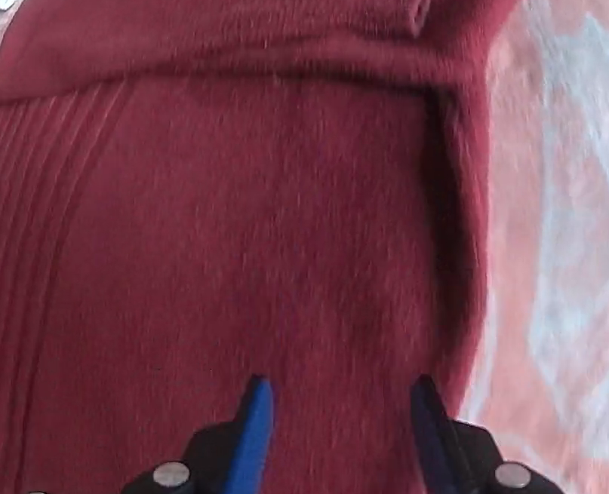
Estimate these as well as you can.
Compared with the spot at x=229, y=48, is the spot at x=448, y=225 farther from the camera?
A. No
B. Yes
=> A
Less than 10 cm between the lens and the spot at x=521, y=128?
A. No
B. Yes
=> A
Please identify which of the spot at x=149, y=228 and the spot at x=478, y=206 is nearest the camera.
A. the spot at x=478, y=206
B. the spot at x=149, y=228
=> A
Is the spot at x=13, y=448 less than 13 cm from the camera?
A. Yes
B. No
=> B
